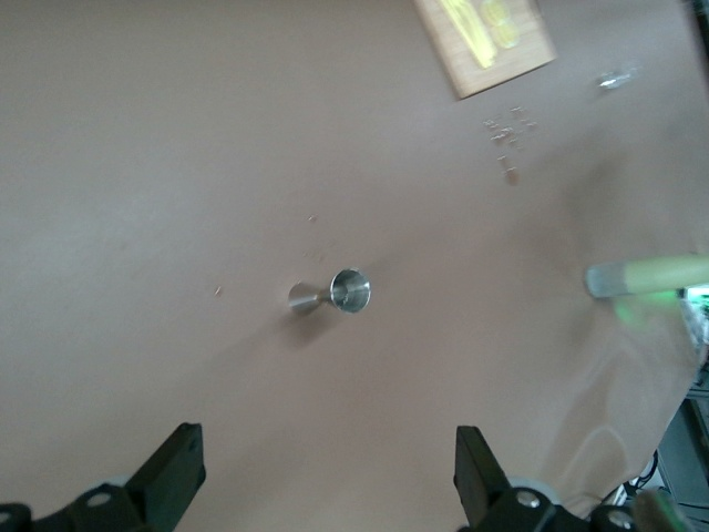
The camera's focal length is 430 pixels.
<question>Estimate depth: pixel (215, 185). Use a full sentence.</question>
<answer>Relative to the camera, pixel (215, 185) sits at a depth of 503 millimetres.</answer>
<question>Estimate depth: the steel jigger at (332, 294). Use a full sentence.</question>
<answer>Relative to the camera, the steel jigger at (332, 294) sits at a depth of 453 millimetres.</answer>
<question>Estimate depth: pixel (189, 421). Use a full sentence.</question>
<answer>Relative to the camera, pixel (189, 421) sits at a depth of 453 millimetres.</answer>
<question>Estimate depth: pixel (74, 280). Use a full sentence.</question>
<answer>Relative to the camera, pixel (74, 280) sits at a depth of 414 millimetres.</answer>
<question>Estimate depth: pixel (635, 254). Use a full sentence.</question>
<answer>Relative to the camera, pixel (635, 254) sits at a depth of 1056 millimetres.</answer>
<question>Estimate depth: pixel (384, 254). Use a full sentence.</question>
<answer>Relative to the camera, pixel (384, 254) sits at a depth of 627 millimetres.</answer>
